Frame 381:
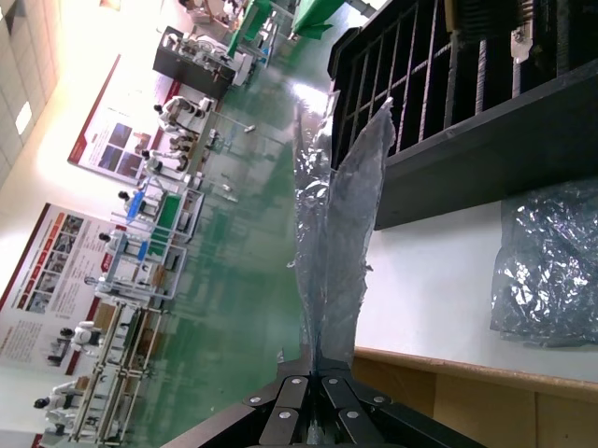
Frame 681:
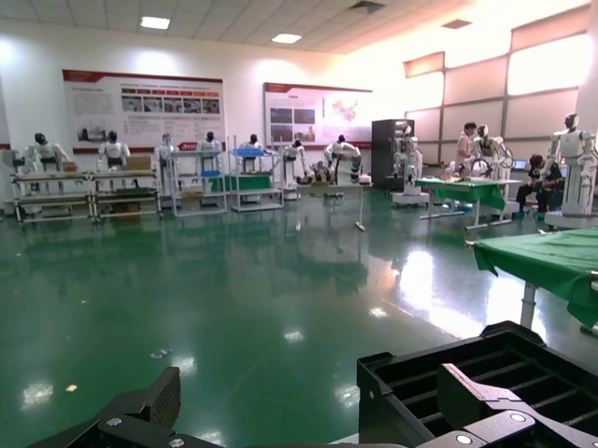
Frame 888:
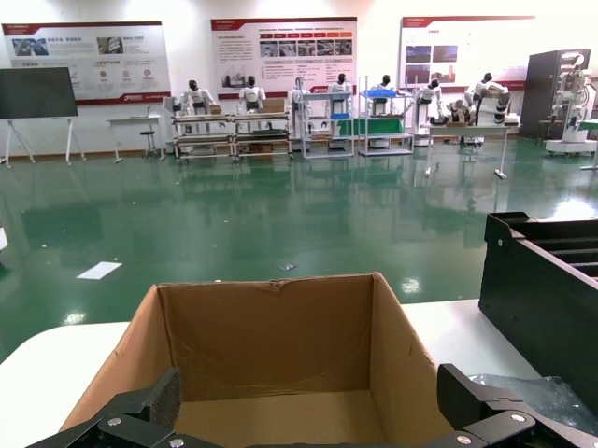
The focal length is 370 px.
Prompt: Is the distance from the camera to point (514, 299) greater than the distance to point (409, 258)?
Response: no

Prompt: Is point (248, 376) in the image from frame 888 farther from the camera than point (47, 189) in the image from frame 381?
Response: no

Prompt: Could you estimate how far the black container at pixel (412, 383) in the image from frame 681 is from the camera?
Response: 1.8 ft

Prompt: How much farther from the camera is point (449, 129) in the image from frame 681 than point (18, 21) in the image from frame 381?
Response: 7.9 ft

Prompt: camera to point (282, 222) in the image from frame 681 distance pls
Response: 18.2 ft

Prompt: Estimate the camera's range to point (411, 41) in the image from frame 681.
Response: 23.4 ft

